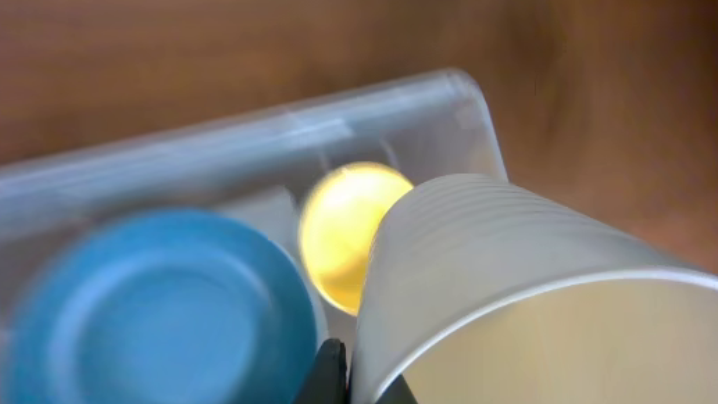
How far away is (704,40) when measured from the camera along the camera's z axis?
693mm

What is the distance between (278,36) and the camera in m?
0.420

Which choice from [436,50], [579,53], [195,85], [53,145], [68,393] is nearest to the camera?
[68,393]

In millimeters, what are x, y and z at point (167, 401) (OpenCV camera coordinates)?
(-142, 148, 332)

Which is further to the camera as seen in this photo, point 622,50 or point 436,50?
point 622,50

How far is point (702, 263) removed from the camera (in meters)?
0.645

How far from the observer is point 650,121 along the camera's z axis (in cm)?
62.4

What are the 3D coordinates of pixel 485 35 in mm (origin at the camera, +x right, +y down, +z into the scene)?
(146, -192, 518)

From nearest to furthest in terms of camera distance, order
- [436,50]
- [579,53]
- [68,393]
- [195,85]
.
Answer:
[68,393] < [195,85] < [436,50] < [579,53]

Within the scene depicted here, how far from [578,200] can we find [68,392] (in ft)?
1.797

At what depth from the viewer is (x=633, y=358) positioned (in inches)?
4.90

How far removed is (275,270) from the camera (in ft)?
1.149

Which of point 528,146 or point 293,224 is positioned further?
point 528,146

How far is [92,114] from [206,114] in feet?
0.283

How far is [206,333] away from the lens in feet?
1.153

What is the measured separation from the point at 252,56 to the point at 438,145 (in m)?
0.206

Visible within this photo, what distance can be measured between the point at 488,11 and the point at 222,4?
0.990 feet

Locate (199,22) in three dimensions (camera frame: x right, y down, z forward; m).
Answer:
(-0.139, -0.157, 0.392)

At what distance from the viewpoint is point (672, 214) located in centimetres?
62.7

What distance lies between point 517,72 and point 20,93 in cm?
49.0

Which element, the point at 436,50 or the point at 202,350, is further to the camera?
the point at 436,50

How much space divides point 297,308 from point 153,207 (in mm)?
143

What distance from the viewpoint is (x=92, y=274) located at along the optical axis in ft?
0.997
